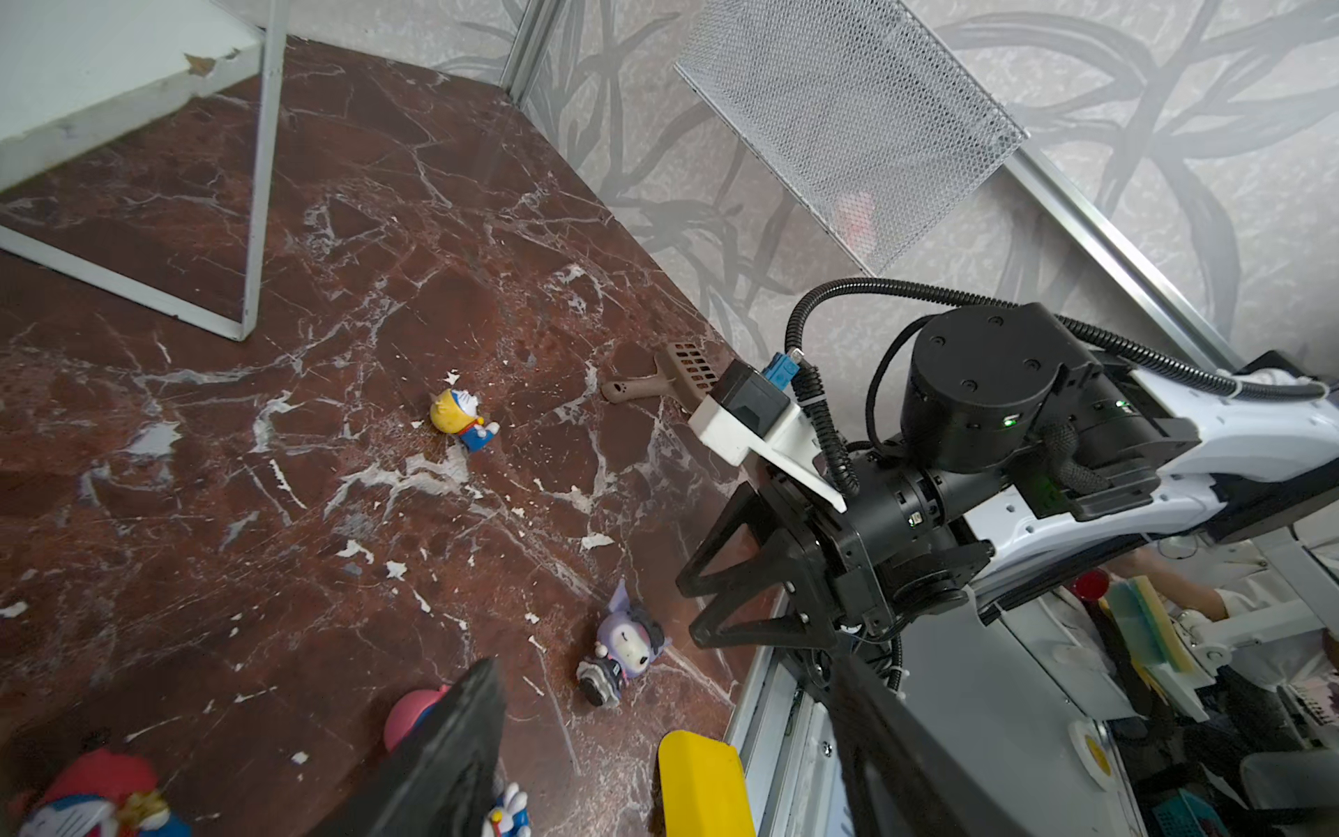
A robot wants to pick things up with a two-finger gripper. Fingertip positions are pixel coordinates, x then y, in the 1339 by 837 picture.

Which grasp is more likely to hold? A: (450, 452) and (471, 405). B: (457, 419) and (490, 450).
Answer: A

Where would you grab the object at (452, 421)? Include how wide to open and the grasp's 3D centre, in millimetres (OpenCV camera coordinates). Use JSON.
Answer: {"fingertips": [[401, 418], [511, 451]], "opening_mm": 73, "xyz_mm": [-143, 12, 323]}

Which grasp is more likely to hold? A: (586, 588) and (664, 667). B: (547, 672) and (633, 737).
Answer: A

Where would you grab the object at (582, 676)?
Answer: [[580, 617], [651, 677]]

